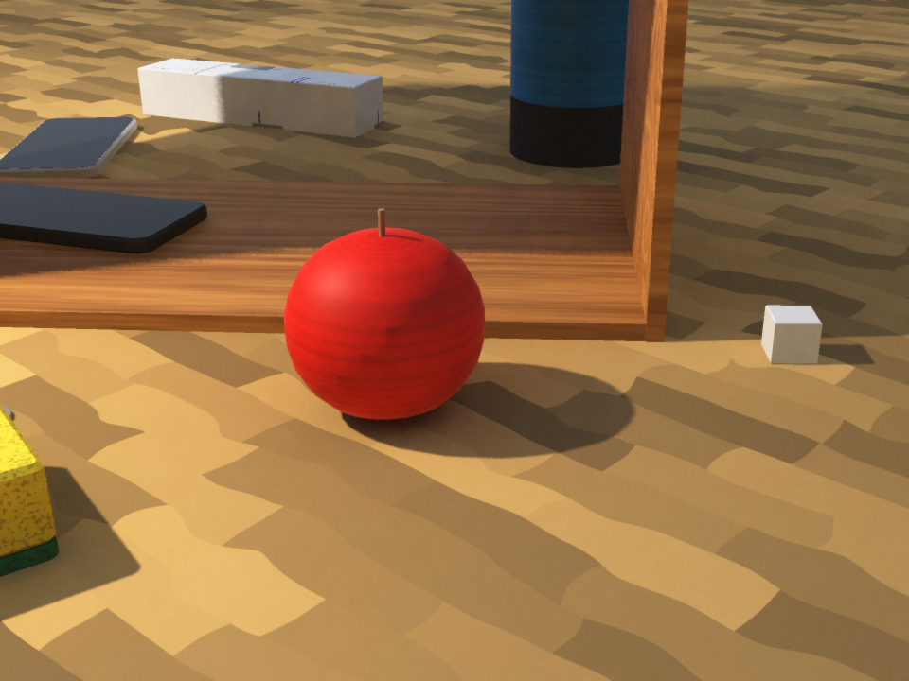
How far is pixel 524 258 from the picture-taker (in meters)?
0.586

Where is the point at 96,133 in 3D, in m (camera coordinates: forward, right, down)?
(0.828, -0.255, -0.147)

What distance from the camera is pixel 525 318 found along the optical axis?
516mm

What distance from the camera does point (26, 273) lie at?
1.875 ft

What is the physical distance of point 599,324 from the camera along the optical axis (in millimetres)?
510

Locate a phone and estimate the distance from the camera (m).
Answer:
[67, 148], 0.792 m

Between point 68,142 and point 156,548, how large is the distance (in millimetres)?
512

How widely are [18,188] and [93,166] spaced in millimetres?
82

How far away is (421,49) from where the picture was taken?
1167 millimetres

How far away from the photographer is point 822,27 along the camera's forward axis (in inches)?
49.90

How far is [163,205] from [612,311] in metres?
0.269

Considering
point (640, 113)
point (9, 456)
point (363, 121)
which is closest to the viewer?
point (9, 456)

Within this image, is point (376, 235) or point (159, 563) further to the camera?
point (376, 235)

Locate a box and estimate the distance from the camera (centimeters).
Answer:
[263,96], 86.2 centimeters

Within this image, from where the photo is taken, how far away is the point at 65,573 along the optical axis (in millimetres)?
357

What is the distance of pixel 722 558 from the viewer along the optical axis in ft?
1.186

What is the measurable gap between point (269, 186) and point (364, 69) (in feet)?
1.328

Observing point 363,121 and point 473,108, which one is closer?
point 363,121

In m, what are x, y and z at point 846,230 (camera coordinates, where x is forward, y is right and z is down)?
(0.647, 0.218, -0.061)
